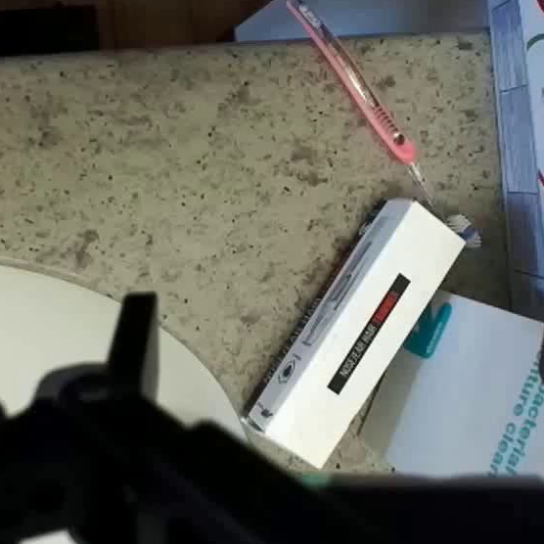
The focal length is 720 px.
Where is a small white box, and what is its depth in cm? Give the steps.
Location: (358, 320)
Edges: (279, 444), (427, 211)
Span in pixels = sqrt((427 - 279)**2 + (444 - 211)**2) = 276 px
Real span ~ 15.9 cm
Distance = focal length * real span / span in pixels = 720 * 15.9 / 276 = 41.5 cm
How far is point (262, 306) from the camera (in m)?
0.436
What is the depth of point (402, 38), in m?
0.452
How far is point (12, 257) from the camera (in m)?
0.395
